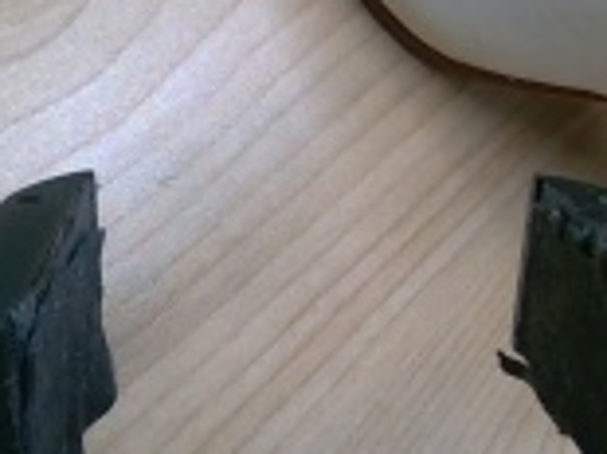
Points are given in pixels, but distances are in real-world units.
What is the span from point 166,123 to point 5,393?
86 millimetres

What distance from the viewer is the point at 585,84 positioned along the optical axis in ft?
0.526

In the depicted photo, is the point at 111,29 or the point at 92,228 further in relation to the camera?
the point at 111,29

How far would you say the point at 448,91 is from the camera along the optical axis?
0.599 feet

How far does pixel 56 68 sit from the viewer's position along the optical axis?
0.468 feet

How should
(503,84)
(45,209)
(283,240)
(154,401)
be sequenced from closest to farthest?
(45,209) → (154,401) → (283,240) → (503,84)

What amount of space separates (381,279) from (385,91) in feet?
0.133

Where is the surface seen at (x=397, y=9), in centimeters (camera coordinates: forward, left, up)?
(17.5, -1.9, 4.4)

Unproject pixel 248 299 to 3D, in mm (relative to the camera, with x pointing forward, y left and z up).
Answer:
(144, 10, -12)

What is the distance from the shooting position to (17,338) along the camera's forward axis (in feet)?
0.230

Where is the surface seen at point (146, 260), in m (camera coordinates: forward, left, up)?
(0.138, 0.026, -0.005)

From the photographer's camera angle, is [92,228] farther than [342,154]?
No

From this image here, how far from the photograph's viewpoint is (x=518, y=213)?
0.179m

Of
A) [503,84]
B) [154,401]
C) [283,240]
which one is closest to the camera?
[154,401]

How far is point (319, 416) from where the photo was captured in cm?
14.3

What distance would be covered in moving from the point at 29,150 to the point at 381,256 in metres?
0.066

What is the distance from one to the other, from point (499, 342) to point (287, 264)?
0.149 ft

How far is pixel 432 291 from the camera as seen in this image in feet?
0.533

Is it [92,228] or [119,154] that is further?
[119,154]

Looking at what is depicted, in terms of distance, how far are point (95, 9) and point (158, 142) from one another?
0.090ft

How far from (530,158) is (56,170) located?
0.334 feet

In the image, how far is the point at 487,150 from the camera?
18.2 centimetres

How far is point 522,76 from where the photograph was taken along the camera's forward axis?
0.557 ft
